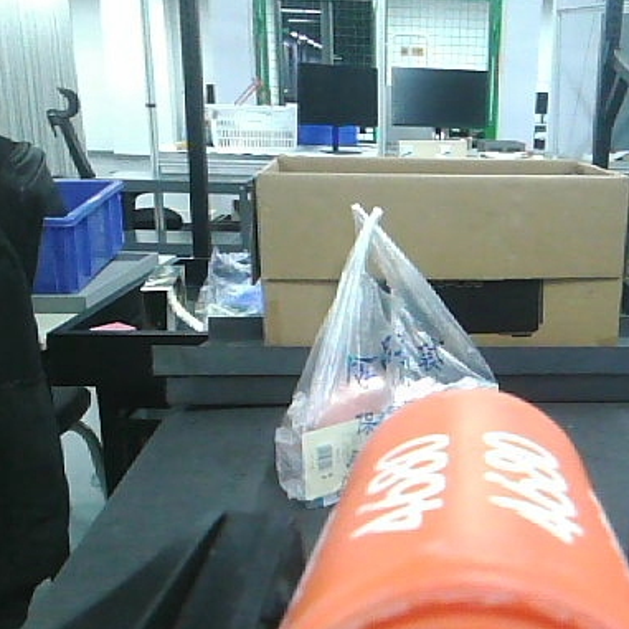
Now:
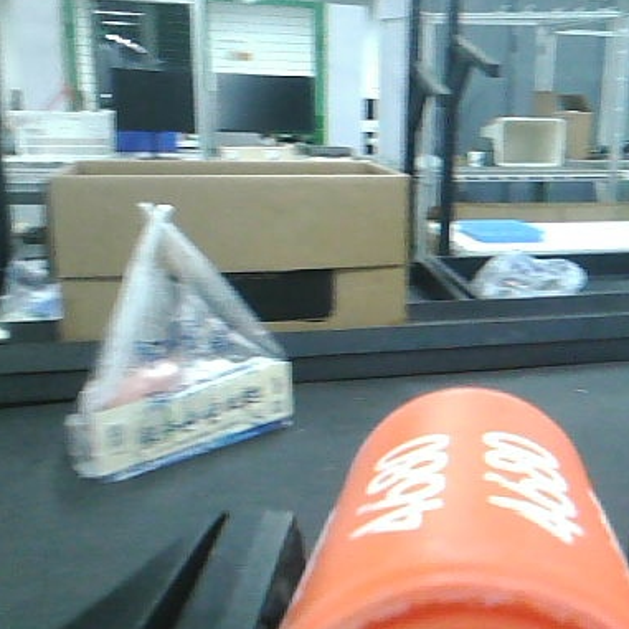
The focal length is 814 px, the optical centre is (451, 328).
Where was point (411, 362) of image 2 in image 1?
[622, 385]
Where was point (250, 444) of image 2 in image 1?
hidden
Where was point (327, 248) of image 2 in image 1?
[537, 256]
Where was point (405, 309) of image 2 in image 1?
[617, 326]
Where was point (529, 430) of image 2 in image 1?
moved
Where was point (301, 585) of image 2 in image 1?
on the gripper
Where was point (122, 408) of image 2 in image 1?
[332, 429]
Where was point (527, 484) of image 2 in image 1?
moved
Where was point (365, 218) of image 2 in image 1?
[581, 225]
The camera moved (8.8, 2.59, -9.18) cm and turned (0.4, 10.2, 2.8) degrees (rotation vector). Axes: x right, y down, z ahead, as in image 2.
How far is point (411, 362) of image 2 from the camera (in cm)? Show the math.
In image 1: (622, 385)
Lens distortion: small
Corrected for the turn = (622, 385) rotated by (-0.4, -10.2, -2.8) degrees = (477, 385)
Shift in x = 477 - 411 = 66 px
Pixels from centre = 477 - 451 = 26 px
Depth = (focal length · move right - pixels from centre · move ahead) / shift = (814 · 8.8 - 26 · (-9.18)) / 66 = (7163.2 - (-238.68)) / 66 = 7401.88 / 66 = 112.1 cm
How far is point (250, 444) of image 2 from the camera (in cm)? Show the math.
In image 1: hidden, so can't triangulate
Estimated depth ≈ 91.1 cm
